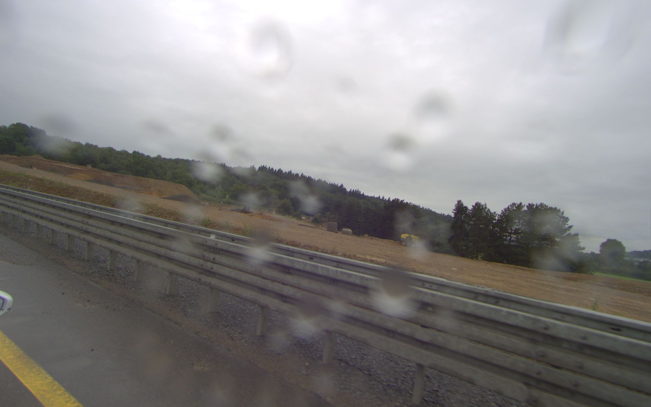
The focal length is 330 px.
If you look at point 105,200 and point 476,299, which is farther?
point 105,200

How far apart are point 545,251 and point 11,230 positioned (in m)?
73.1

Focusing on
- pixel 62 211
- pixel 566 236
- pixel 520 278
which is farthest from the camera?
pixel 566 236

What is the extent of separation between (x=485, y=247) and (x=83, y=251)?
74576mm

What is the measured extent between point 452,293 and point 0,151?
30712 millimetres

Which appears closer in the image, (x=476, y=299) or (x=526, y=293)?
(x=476, y=299)

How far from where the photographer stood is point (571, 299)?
10143mm

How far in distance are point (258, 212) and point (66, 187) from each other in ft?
60.7

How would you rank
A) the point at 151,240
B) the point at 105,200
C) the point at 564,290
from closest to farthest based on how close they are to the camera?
the point at 151,240 → the point at 564,290 → the point at 105,200

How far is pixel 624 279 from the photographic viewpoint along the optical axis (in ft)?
75.6

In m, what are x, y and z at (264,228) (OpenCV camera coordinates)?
(-3.30, 0.81, 17.62)

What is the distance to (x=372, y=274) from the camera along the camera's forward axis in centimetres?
1013

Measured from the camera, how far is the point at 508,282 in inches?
475

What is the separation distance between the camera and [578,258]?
6253 cm

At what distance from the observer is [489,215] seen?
256ft

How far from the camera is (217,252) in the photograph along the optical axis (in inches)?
181

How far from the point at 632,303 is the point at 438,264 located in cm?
632

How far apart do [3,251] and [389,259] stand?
35.1 feet

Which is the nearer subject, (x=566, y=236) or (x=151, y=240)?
(x=151, y=240)

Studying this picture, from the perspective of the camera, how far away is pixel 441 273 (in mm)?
11358

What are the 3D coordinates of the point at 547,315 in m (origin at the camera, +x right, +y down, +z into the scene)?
(5.08, 2.29, 7.73)

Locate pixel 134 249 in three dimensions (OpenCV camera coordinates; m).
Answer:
(-3.33, 0.61, 5.80)

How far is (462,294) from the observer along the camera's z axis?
8.77m
